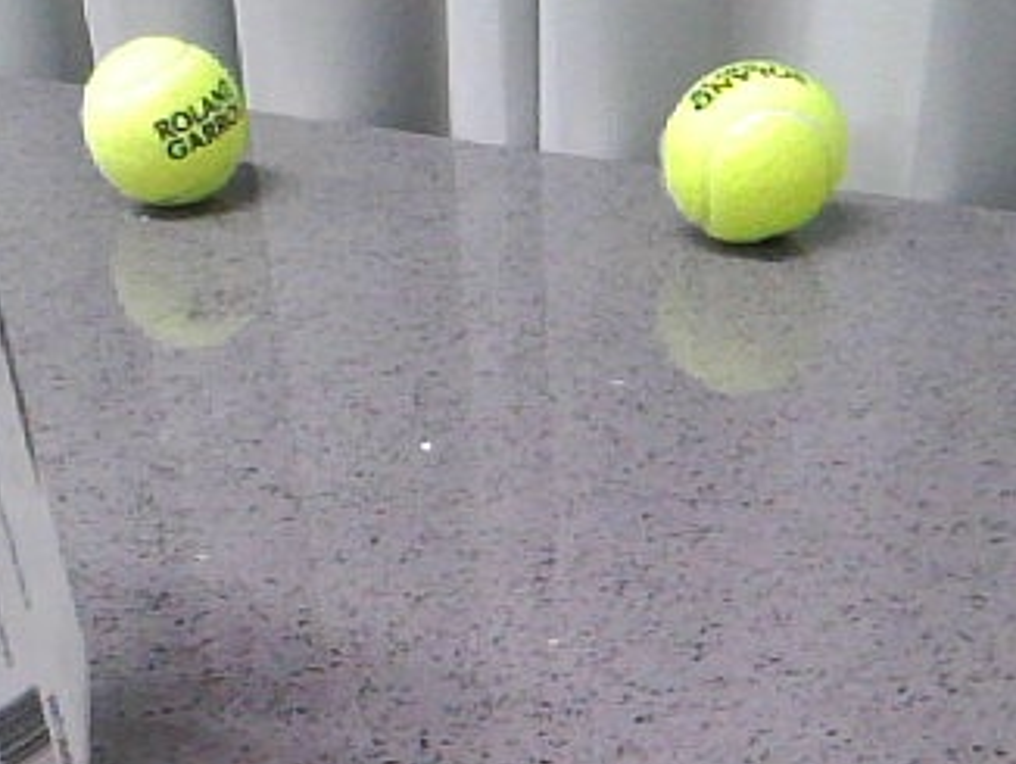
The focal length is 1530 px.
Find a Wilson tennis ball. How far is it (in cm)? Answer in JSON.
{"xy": [755, 145], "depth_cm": 56.4}
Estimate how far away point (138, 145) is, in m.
0.627
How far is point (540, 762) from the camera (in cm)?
35.6
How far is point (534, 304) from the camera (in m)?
0.570
